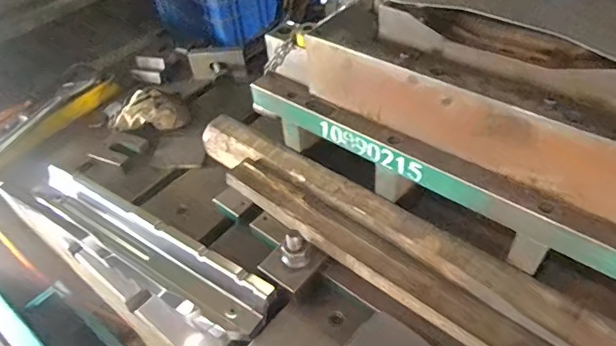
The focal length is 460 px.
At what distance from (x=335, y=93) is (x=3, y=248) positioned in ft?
3.671

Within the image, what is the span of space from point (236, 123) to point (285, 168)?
0.175 meters

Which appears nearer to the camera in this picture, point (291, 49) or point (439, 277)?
point (439, 277)

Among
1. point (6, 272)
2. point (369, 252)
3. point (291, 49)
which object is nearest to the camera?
point (369, 252)

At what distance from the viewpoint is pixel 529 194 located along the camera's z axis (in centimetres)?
62.2

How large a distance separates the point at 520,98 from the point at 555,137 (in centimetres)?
6.5

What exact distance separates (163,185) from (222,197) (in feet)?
0.530

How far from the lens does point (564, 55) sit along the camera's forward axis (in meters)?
0.628

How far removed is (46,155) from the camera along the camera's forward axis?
3.514ft

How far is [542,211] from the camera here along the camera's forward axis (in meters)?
0.618

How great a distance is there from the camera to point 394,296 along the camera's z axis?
0.683 m

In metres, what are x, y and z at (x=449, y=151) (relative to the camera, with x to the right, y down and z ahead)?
(0.216, -0.033, 0.698)

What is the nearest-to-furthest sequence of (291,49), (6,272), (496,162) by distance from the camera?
(496,162) < (291,49) < (6,272)

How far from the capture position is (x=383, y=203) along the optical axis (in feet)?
2.582

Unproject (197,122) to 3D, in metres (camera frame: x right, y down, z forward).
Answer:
(-0.271, -0.123, 1.129)

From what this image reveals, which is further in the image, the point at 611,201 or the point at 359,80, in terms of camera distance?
the point at 359,80

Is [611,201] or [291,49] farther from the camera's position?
[291,49]

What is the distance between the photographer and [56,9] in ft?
4.482

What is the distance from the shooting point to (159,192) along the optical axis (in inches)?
38.39

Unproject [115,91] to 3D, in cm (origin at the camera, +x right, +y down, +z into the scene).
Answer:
(-51.5, -21.7, 123.0)

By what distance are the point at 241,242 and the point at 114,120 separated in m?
0.470

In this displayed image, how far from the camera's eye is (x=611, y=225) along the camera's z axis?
56.7 cm

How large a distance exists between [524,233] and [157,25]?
1.315 m
